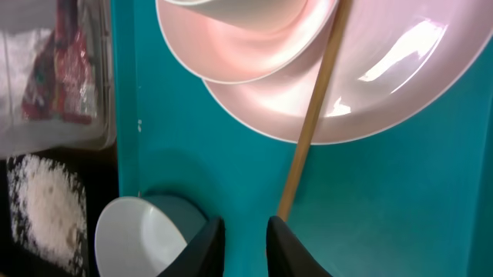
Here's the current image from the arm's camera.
Would the wooden chopstick @ (x=313, y=122) survive a crop that discards everything to the left of the gripper? Answer: yes
Looking at this photo directly, which side of the picture is the small bowl @ (x=146, y=235) on, right or left? Answer: left
